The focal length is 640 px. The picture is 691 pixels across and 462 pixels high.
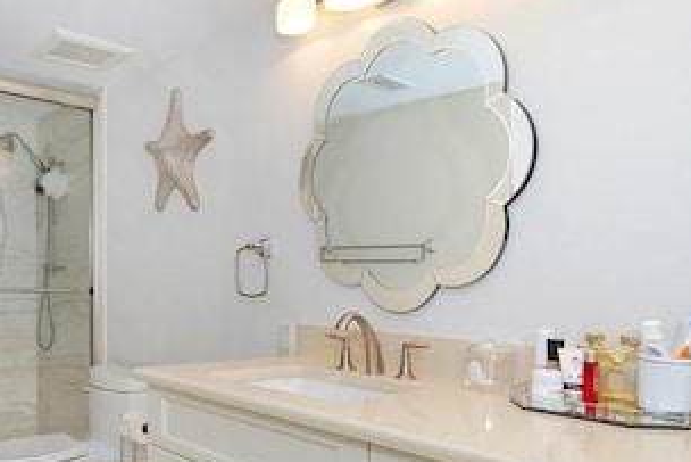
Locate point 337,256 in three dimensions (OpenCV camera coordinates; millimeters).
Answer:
(-30, 86, 2060)

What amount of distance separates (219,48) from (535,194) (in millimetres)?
1527

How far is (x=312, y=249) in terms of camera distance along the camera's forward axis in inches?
85.1

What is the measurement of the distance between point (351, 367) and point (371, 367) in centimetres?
9

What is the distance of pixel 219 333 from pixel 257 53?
1081mm

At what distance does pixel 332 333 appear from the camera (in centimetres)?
200

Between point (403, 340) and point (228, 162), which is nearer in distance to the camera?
point (403, 340)

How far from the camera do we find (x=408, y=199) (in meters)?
1.88

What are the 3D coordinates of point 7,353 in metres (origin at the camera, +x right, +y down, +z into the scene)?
(-1.70, 0.62, 3.12)

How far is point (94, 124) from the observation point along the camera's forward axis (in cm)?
322

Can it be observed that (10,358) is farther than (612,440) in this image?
Yes

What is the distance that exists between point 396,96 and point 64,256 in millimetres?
2095

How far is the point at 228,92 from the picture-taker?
255 cm

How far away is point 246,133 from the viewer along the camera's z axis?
8.08ft

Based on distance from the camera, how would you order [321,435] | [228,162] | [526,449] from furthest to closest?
1. [228,162]
2. [321,435]
3. [526,449]

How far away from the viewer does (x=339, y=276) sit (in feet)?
6.72

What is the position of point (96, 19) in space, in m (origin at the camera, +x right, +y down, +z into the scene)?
(-0.92, -0.77, 2.39)

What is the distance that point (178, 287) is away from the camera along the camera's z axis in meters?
2.76

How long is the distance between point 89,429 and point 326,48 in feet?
6.19

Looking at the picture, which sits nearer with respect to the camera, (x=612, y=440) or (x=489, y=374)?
(x=612, y=440)

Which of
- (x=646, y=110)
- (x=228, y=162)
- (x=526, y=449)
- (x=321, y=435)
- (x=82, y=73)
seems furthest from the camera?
(x=82, y=73)

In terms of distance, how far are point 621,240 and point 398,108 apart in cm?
78

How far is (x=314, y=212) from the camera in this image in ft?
7.01
